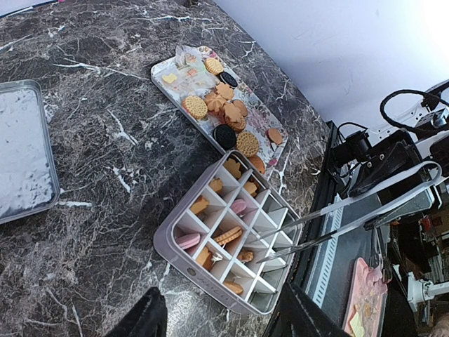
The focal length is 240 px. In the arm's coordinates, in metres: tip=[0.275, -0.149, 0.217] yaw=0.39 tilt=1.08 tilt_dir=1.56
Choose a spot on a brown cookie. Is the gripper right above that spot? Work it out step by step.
Brown cookie: pixel (223, 89)
Spot straight below the gripper: (119, 290)
Offset right in the picture ≈ 0.133 m
Offset up in the picture ≈ 0.377 m
Picture right, in the arm's axes = (cos(yaw), sin(yaw)) = (cos(0.39), sin(0.39)) = (0.925, 0.380)
Picture up, in the arm's axes = (-sin(yaw), cos(yaw)) = (-0.380, 0.925)
Move = offset right × picture right + offset up × picture up = 0.133 × (0.925, 0.380) + 0.377 × (-0.380, 0.925) = (-0.020, 0.399) m
New position = tip + move = (0.275, -0.149) + (-0.020, 0.399) = (0.255, 0.250) m
Distance to move = √((-0.020)² + 0.399²) = 0.400 m
Lined up (within 0.02 m)? 0.400 ≥ 0.02, so no
